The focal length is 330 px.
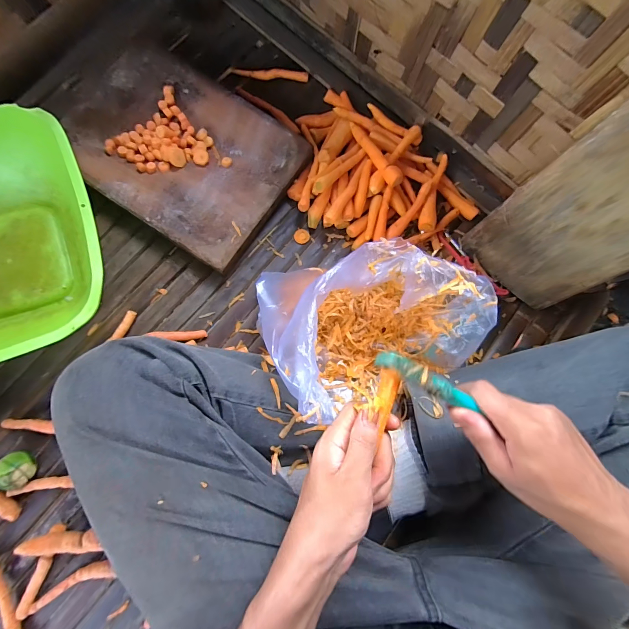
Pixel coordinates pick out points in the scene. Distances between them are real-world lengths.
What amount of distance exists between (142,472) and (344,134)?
0.484 meters

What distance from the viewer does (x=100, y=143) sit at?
442 mm

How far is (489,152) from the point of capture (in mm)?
456

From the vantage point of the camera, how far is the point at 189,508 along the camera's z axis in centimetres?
27.4

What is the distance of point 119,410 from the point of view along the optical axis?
277 millimetres

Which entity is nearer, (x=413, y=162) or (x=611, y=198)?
(x=611, y=198)

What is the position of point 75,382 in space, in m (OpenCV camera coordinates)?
(-0.206, 0.059, 0.282)

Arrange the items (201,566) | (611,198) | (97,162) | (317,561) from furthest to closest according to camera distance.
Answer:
(97,162)
(611,198)
(201,566)
(317,561)

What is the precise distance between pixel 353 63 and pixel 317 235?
25.5cm

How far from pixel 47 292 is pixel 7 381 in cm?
11.9

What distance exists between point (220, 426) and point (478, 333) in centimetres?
27.6

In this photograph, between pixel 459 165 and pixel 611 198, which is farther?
pixel 459 165

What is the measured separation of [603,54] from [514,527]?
45.4cm

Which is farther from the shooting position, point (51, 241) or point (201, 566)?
point (51, 241)

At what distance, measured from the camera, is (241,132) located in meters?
0.469

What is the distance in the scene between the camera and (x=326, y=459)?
245 millimetres

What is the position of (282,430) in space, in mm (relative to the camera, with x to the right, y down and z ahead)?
(-33, 119, 334)

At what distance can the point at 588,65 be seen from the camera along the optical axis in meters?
0.316

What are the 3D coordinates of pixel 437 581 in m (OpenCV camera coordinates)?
(0.109, 0.237, 0.290)

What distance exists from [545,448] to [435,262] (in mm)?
183

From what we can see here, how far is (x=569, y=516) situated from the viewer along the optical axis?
239 mm

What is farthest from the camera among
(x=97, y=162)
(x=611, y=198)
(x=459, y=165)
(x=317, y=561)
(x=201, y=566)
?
(x=459, y=165)

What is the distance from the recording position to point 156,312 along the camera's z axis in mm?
442
